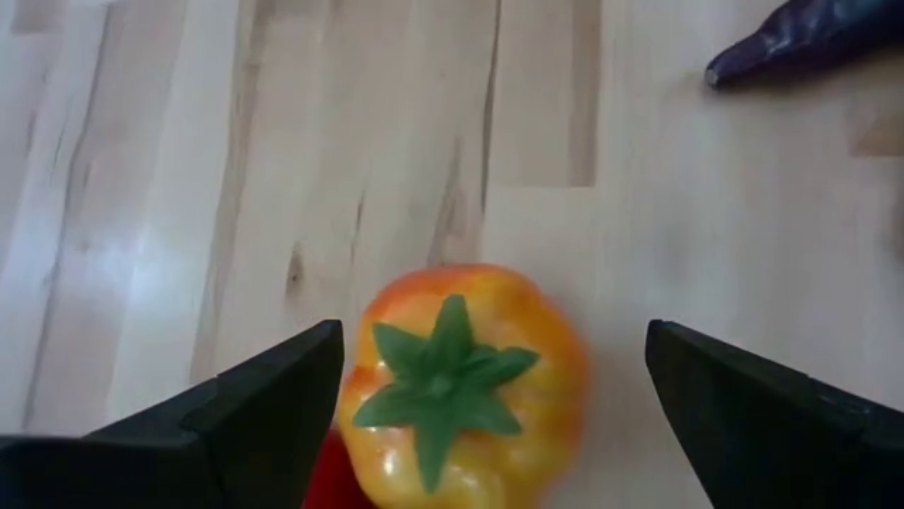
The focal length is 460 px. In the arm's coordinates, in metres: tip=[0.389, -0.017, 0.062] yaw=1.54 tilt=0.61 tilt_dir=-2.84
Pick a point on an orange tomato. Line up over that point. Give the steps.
Orange tomato: pixel (461, 382)
Going straight down, the gripper lands at: (503, 340)
Gap right in the picture: about -0.011 m
Gap up in the picture: about -0.010 m
Picture right, in the arm's axes = (cos(yaw), sin(yaw)) = (cos(1.54), sin(1.54)) = (0.031, 1.000)
Picture up, in the arm's axes = (-sin(yaw), cos(yaw)) = (-1.000, 0.031)
Move = gap right * picture right + gap up * picture up = -0.011 * (0.031, 1.000) + (-0.010) * (-1.000, 0.031) = (0.010, -0.011) m
Goal = tip + move = (0.389, -0.017) + (0.010, -0.011) = (0.399, -0.028) m
Distance to move = sqrt(0.010^2 + (-0.011)^2) = 0.015 m
Lined up before the move (within 0.02 m)? 0.015 < 0.02, so yes
